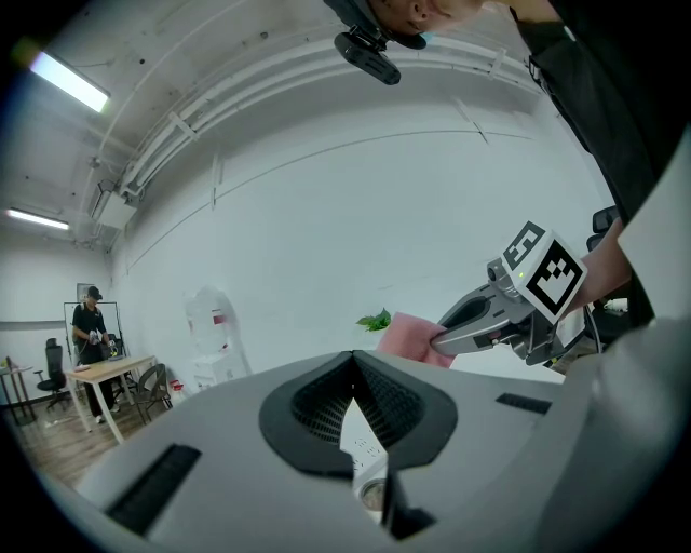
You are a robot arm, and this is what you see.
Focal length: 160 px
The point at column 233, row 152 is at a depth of 121.0 cm.
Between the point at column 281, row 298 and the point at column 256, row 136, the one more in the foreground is the point at column 281, row 298.
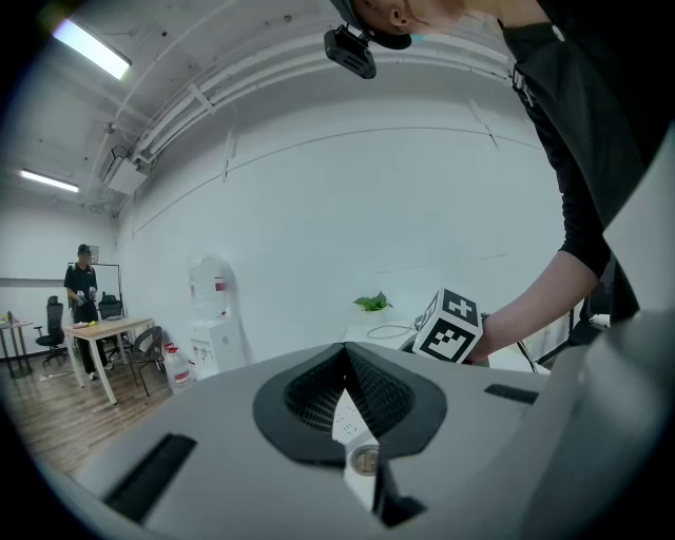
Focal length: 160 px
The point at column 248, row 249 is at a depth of 110.0 cm.
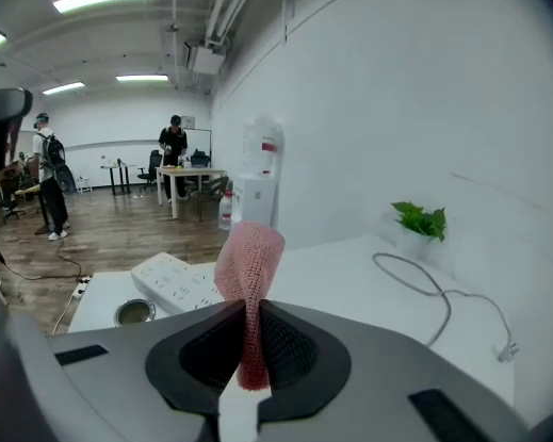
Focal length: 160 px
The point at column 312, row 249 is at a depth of 45.5 cm.
